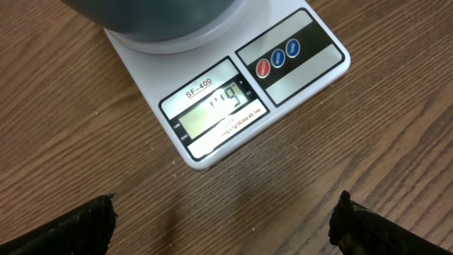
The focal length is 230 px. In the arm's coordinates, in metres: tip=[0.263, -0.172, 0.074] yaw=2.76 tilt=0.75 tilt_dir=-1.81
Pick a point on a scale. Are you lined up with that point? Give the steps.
Scale: pixel (298, 84)
Going straight down, the gripper lands at: (239, 202)
Gap right in the picture ≈ 0.047 m
Gap up in the picture ≈ 0.088 m
Picture right, in the arm's axes = (cos(yaw), sin(yaw)) = (cos(2.76), sin(2.76)) = (-0.928, 0.372)
Picture up, in the arm's axes = (-sin(yaw), cos(yaw)) = (-0.372, -0.928)
Move = gap right × picture right + gap up × picture up = 0.047 × (-0.928, 0.372) + 0.088 × (-0.372, -0.928) = (-0.076, -0.064) m
Target = tip + move = (0.263, -0.172) + (-0.076, -0.064) = (0.187, -0.236) m
Length of the move = √((-0.076)² + (-0.064)²) = 0.099 m
Lined up (within 0.02 m)? 0.099 ≥ 0.02, so no
